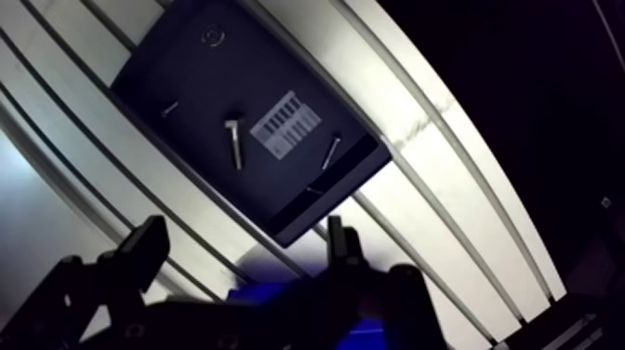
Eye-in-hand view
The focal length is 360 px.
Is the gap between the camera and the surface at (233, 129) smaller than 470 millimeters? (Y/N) Y
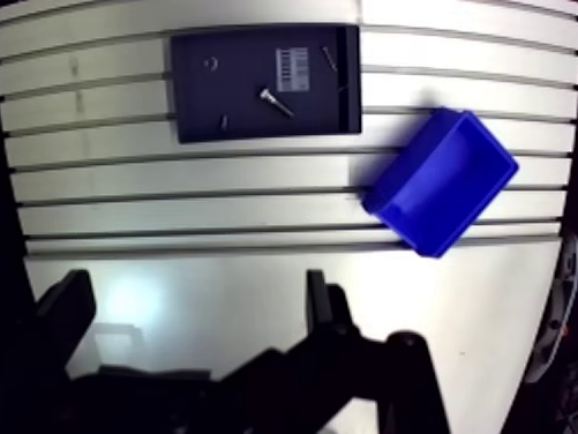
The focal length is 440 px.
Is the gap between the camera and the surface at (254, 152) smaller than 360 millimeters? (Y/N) N
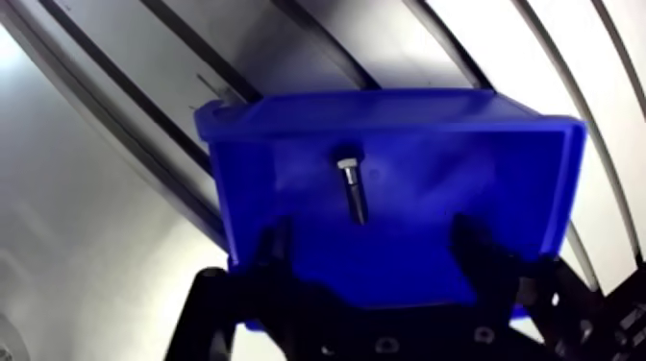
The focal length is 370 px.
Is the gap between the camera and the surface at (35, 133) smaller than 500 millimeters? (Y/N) Y
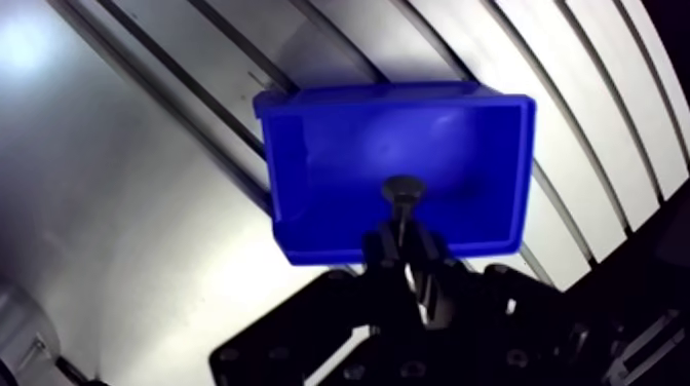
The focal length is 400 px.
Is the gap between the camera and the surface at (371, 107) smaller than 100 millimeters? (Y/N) N
